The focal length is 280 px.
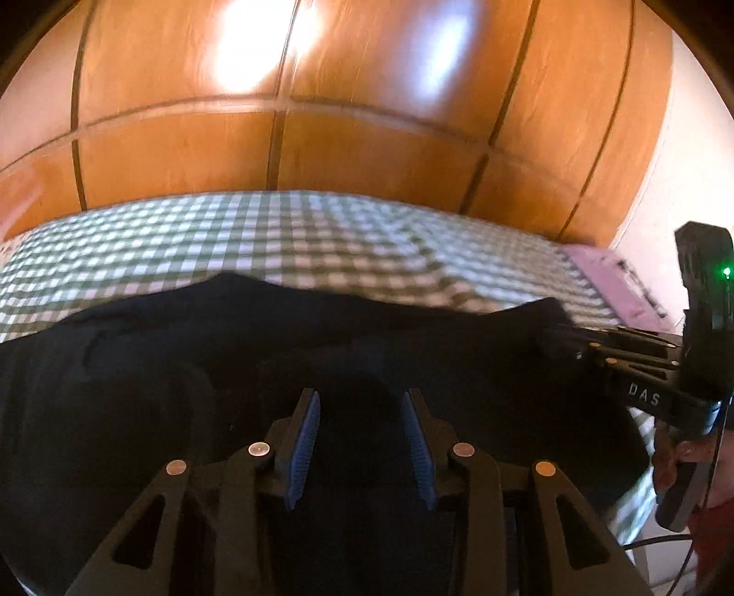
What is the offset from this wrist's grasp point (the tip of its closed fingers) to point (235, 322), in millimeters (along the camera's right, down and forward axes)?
(-91, -31, 57)

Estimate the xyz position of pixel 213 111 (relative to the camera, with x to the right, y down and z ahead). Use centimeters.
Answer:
(-23.1, -31.7, 30.3)

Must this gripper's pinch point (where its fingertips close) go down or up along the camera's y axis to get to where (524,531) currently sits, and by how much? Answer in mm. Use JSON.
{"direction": "down", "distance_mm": 22}

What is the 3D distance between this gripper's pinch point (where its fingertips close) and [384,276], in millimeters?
180

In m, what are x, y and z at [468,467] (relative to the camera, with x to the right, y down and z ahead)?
(0.028, 0.041, 0.065)

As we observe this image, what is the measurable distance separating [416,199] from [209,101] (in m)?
0.42

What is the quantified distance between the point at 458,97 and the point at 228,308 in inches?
19.64

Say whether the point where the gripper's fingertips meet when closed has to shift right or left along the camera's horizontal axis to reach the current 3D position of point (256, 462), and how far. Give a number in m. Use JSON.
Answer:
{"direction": "left", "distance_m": 0.030}

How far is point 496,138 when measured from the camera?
1.431 ft

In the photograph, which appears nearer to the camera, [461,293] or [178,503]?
[178,503]

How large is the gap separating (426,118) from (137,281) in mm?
489

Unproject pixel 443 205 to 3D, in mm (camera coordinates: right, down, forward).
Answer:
(164, -228, 533)

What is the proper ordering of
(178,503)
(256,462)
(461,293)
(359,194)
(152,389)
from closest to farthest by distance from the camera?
(178,503) < (256,462) < (152,389) < (461,293) < (359,194)

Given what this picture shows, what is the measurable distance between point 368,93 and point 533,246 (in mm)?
433

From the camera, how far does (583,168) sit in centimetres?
50.8

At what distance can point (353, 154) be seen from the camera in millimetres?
422

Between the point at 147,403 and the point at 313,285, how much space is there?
0.18 metres

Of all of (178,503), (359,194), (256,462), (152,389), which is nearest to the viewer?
(178,503)

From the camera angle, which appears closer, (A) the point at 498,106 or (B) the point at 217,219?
(B) the point at 217,219

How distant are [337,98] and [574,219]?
0.73 metres

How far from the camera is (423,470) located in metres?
0.07

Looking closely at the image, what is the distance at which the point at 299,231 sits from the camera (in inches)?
12.65

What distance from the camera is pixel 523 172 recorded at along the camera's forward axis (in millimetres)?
505

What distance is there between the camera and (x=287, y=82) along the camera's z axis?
305mm

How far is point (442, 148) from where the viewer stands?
1.451 feet

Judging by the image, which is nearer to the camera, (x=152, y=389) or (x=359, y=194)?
(x=152, y=389)

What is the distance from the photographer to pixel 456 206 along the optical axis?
54.0cm
